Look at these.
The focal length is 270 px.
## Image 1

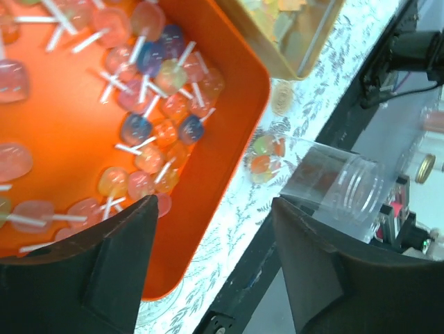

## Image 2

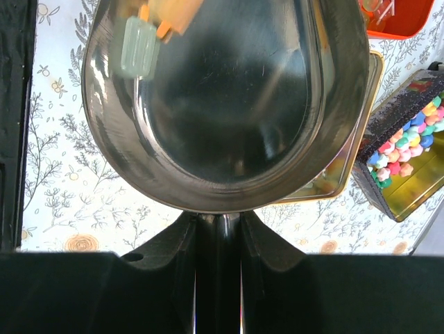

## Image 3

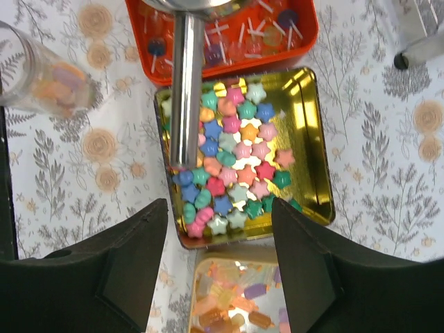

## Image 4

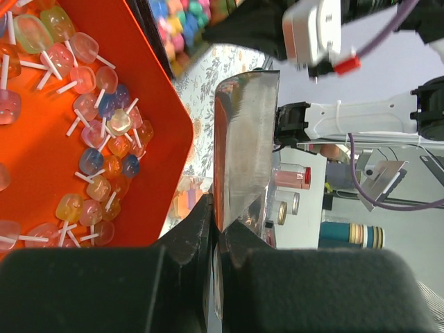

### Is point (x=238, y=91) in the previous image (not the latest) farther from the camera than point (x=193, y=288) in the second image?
Yes.

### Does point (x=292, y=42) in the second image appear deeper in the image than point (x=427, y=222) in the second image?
No.

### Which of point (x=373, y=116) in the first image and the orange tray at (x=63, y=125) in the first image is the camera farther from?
Point (x=373, y=116) in the first image.

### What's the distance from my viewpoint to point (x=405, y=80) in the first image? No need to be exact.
56 cm.

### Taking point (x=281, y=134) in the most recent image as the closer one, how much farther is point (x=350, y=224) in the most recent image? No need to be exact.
190 cm.

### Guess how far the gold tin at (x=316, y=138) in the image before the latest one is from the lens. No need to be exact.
30 cm.

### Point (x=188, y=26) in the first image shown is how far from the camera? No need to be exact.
18 cm.

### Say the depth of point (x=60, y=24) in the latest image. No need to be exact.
19 cm.

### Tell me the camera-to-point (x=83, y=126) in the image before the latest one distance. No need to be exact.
33 cm.

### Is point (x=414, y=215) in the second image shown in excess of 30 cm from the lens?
Yes.

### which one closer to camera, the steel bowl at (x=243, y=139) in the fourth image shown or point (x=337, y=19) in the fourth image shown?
The steel bowl at (x=243, y=139) in the fourth image shown.

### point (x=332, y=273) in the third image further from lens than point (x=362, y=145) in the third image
No.

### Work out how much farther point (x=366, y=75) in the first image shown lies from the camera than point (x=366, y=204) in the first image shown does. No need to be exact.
19 cm.

